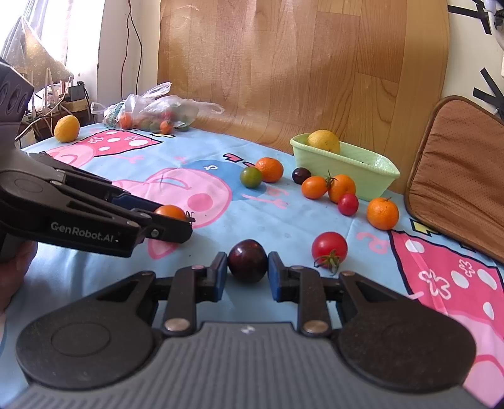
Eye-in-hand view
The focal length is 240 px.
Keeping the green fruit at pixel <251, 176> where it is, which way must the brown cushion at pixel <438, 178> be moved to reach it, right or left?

left

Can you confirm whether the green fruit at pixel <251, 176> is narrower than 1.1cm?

no

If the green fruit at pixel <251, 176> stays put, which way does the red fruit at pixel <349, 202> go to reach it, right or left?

left

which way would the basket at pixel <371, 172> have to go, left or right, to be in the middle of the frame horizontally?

left

